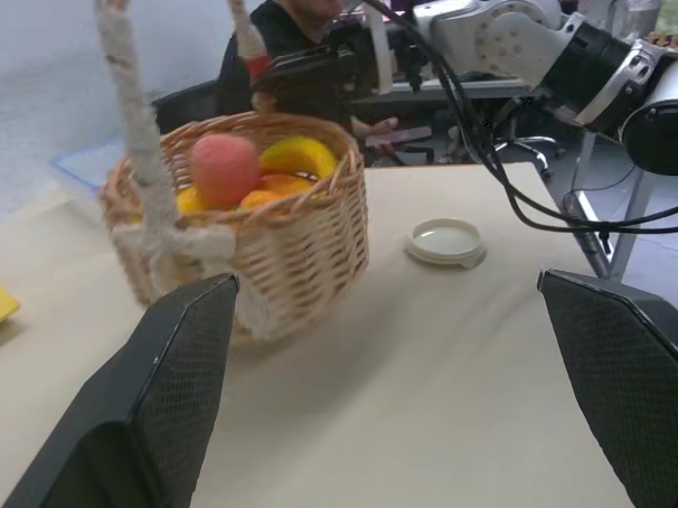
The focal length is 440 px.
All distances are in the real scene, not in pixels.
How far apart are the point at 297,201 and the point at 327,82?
0.458 feet

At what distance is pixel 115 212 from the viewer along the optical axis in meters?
0.284

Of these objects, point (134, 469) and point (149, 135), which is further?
point (149, 135)

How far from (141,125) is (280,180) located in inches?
6.45

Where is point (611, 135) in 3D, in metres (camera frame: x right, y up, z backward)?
(0.211, 0.092, -0.339)

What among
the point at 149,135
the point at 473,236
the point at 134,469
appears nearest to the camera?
the point at 134,469

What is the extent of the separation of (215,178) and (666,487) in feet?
1.058

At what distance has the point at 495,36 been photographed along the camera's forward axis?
327mm

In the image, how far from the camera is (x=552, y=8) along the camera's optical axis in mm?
317

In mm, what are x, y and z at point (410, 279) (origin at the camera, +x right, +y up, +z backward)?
(74, -26, -463)

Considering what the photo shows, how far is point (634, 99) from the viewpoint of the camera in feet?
1.028

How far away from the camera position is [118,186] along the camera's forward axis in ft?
1.058

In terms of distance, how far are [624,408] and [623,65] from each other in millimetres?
329

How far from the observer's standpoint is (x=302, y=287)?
298 mm

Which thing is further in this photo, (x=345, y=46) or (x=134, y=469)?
(x=345, y=46)

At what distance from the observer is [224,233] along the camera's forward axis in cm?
24.0

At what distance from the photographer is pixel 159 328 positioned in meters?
0.070
